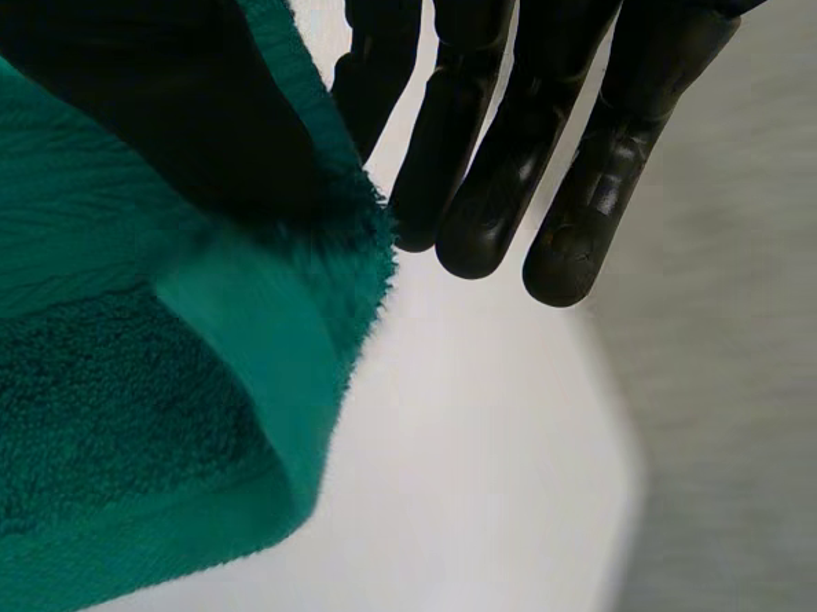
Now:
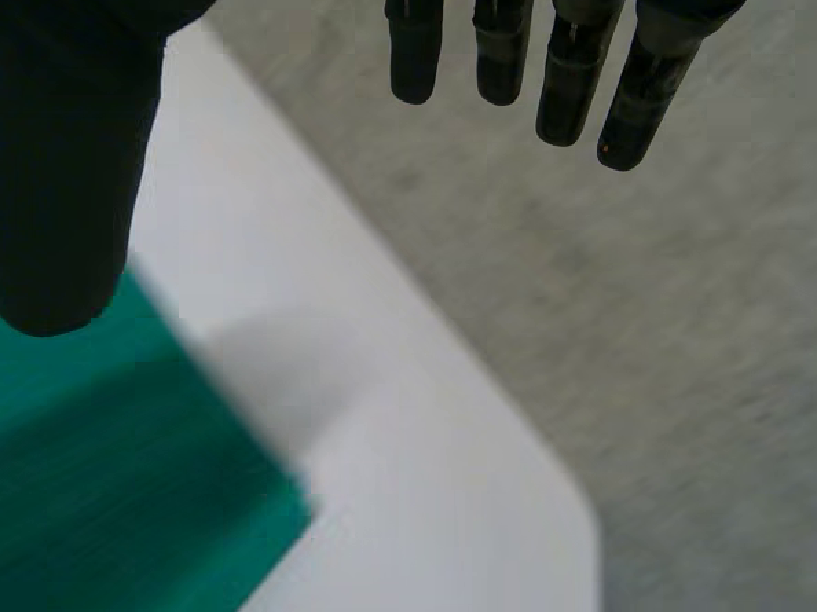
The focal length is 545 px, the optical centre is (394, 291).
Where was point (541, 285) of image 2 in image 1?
[664, 239]
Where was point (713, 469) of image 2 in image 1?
[781, 476]
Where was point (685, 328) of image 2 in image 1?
[809, 326]
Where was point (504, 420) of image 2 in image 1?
[579, 362]
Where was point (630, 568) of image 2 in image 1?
[656, 539]
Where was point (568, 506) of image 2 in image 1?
[617, 462]
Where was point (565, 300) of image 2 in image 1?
[685, 262]
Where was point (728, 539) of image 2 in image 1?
[770, 546]
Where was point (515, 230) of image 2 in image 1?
[655, 174]
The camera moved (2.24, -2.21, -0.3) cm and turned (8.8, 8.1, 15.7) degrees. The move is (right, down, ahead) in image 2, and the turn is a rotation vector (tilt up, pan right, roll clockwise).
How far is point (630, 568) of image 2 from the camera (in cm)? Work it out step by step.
Same point in image 1: (656, 539)
Lens distortion: small
Corrected for the turn = (656, 539) rotated by (-8.8, -8.1, -15.7) degrees = (650, 553)
Shift in x = 650 - 630 = 20 px
Pixels from centre = 650 - 394 = 256 px
Depth = (focal length × move right - pixels from centre × move ahead) / shift = (545 × 2.24 - 256 × (-0.3)) / 20 = (1220.8 - (-76.8)) / 20 = 1297.6 / 20 = 64.9 cm
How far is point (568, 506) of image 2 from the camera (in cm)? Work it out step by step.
Same point in image 1: (617, 462)
Lens distortion: small
Corrected for the turn = (617, 462) rotated by (-8.8, -8.1, -15.7) degrees = (590, 488)
Shift in x = 590 - 568 = 22 px
Pixels from centre = 590 - 394 = 196 px
Depth = (focal length × move right - pixels from centre × move ahead) / shift = (545 × 2.24 - 196 × (-0.3)) / 22 = (1220.8 - (-58.8)) / 22 = 1279.6 / 22 = 58.2 cm
